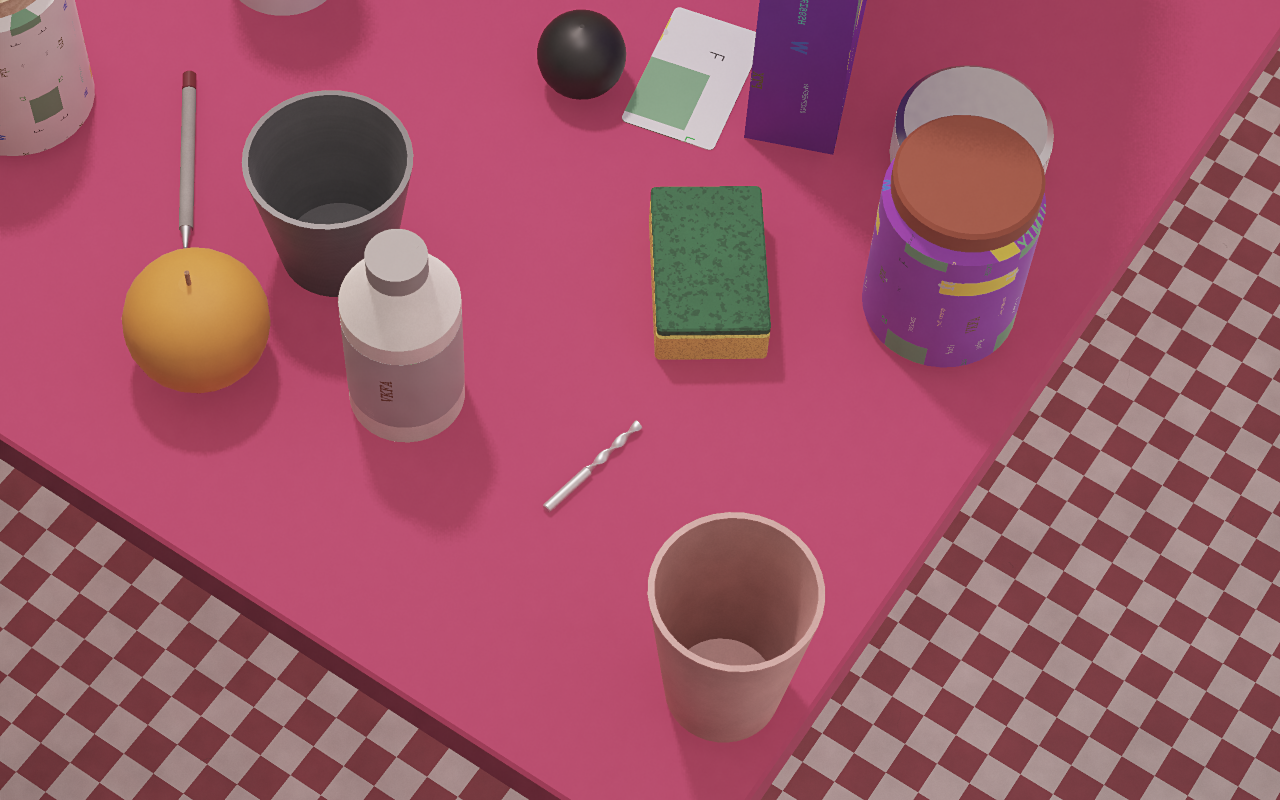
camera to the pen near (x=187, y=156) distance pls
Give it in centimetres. 143
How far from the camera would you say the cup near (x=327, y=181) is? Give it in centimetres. 140
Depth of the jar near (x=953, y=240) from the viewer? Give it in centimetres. 128
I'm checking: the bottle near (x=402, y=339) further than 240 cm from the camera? No.
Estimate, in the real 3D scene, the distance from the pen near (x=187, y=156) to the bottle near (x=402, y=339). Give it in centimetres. 23
